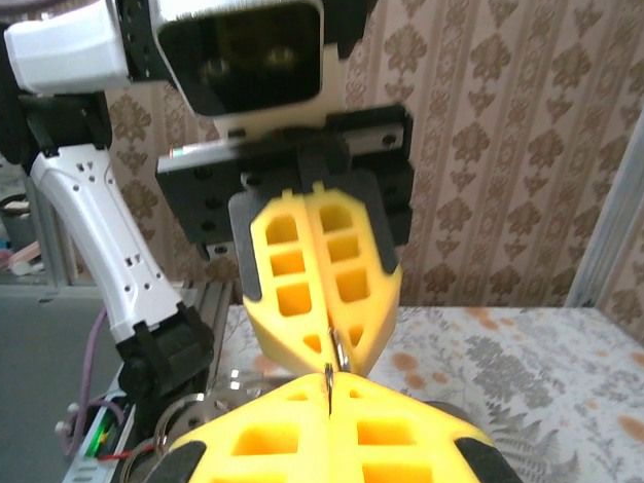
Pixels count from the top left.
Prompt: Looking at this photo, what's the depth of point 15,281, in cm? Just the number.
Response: 69.8

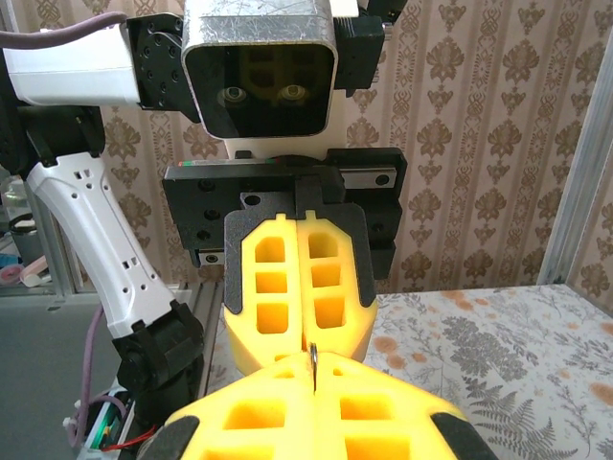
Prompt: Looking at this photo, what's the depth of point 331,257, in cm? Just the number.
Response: 13.0

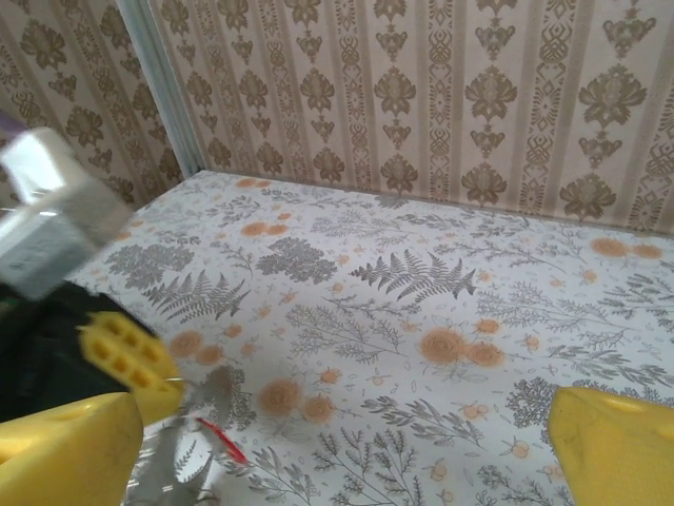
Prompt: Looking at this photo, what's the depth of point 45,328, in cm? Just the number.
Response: 18.5

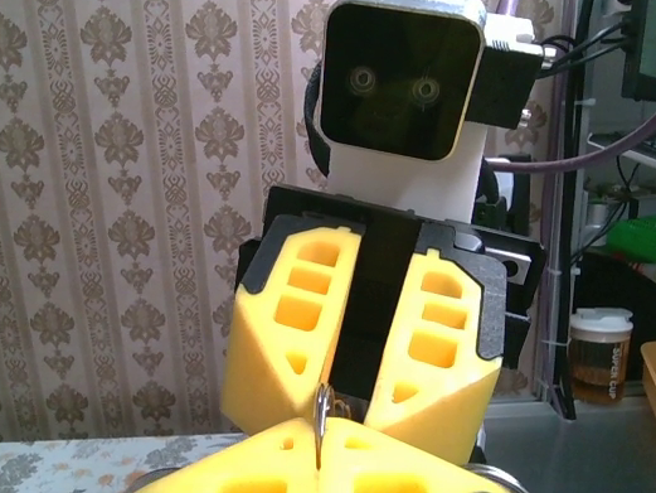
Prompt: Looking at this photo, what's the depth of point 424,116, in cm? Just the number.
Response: 14.5

